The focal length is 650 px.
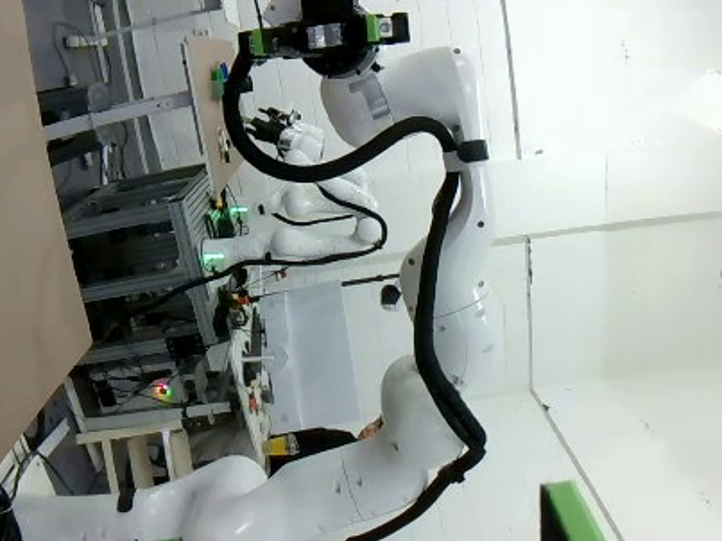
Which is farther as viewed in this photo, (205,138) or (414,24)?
(414,24)

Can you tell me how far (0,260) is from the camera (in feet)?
2.454

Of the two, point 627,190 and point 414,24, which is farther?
point 627,190

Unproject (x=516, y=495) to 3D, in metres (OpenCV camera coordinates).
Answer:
(0.983, 1.388, 3.818)

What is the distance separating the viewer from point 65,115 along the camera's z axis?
2.458 meters

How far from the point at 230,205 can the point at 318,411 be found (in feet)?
3.262

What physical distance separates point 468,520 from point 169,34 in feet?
11.236

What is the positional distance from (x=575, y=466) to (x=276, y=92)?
3.023m

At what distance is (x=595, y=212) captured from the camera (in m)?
4.249

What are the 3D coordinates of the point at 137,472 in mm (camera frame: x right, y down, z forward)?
(-1086, 959, 2913)

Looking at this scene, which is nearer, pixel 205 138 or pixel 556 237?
pixel 205 138

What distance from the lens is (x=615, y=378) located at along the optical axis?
4.757 m

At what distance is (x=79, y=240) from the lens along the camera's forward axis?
260.7 cm

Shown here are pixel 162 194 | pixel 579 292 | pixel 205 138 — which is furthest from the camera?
pixel 579 292

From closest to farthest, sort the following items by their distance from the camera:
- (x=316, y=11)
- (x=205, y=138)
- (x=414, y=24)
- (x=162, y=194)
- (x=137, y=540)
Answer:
(x=316, y=11), (x=137, y=540), (x=205, y=138), (x=162, y=194), (x=414, y=24)

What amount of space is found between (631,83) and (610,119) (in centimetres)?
29.0

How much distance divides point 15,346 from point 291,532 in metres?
0.440

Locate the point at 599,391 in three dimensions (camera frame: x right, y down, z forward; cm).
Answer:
(182.4, 89.4, 468.2)

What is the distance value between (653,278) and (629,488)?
63.05 inches

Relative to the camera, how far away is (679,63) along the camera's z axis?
12.791ft

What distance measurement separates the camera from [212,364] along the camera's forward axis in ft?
9.112

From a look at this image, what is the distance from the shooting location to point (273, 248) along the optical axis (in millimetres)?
2542

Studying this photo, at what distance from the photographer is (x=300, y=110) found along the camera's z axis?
3898 mm
